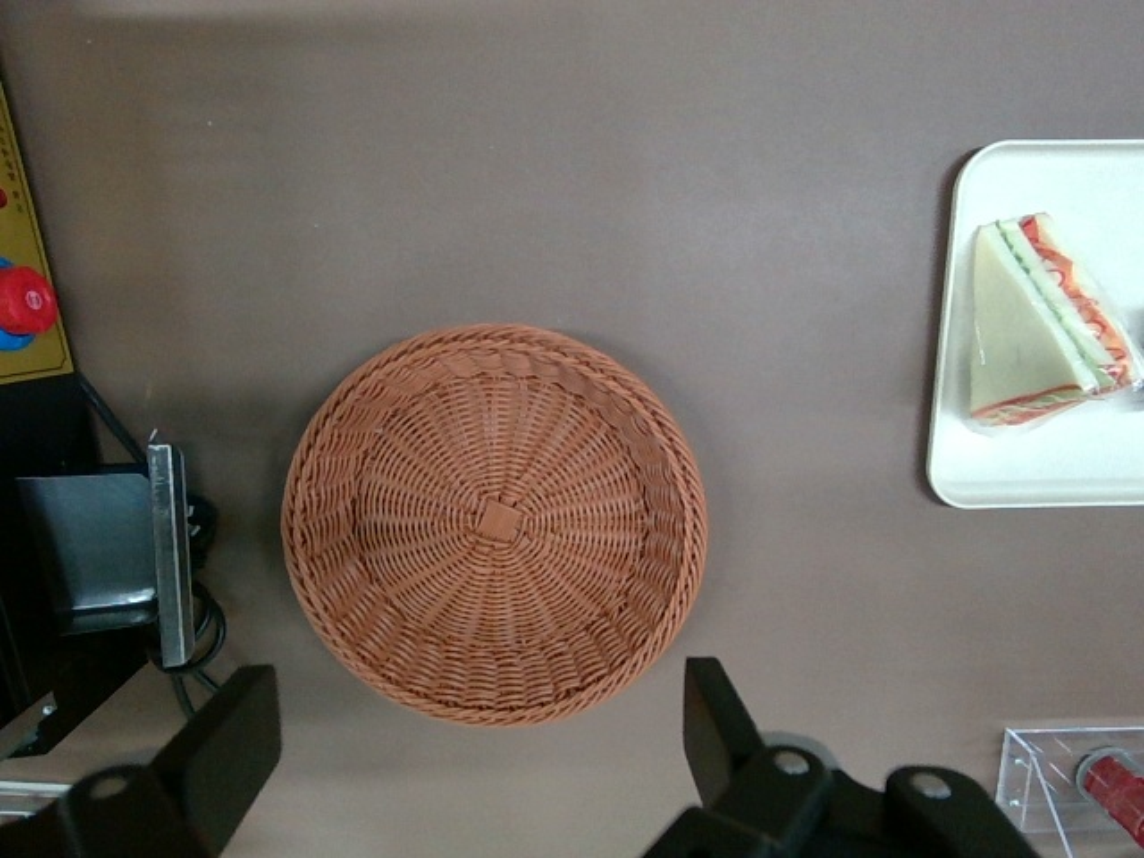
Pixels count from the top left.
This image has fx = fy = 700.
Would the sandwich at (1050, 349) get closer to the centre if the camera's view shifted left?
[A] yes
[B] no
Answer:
[B] no
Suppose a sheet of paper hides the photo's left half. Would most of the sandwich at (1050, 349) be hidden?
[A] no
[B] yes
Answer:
[A] no
